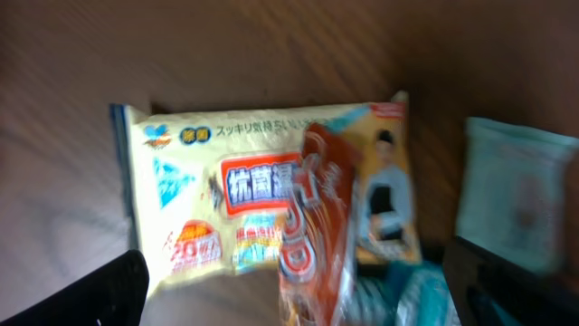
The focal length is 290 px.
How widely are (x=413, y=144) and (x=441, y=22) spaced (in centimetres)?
10.8

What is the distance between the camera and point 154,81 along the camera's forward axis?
0.226 metres

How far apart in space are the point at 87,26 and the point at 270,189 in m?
0.187

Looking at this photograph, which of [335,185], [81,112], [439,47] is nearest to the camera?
[335,185]

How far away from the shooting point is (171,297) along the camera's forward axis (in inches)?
8.99

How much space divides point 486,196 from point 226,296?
0.225 metres

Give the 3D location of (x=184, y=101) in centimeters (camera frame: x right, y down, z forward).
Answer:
(-8.0, -4.7, 22.8)

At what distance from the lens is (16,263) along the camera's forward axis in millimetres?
217

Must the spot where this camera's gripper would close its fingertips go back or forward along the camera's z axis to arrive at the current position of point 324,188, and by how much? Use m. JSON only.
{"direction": "forward", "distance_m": 0.093}

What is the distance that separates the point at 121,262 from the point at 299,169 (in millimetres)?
125

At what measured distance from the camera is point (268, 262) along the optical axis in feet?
0.688

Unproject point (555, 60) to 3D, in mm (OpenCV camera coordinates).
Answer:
(239, -91, 259)

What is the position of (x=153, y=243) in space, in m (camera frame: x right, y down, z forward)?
(-0.088, 0.053, 0.192)

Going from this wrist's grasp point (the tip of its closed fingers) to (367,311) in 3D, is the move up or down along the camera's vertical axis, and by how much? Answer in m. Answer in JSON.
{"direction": "down", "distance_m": 0.073}

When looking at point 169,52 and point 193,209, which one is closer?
point 193,209

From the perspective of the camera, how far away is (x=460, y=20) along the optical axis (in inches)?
9.87

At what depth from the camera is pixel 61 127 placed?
0.219 metres

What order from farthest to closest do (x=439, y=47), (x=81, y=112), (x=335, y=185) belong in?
1. (x=439, y=47)
2. (x=81, y=112)
3. (x=335, y=185)

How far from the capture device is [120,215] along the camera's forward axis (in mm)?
224

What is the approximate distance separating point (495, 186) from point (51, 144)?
350mm

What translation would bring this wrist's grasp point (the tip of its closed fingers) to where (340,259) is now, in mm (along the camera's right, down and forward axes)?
(35, 28, 95)

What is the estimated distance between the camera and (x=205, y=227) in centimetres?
19.5

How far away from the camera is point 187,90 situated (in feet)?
0.748

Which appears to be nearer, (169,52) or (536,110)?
(169,52)

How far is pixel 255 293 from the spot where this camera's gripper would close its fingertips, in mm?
158

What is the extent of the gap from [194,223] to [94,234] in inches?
3.62

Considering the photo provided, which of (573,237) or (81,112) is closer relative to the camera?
(81,112)
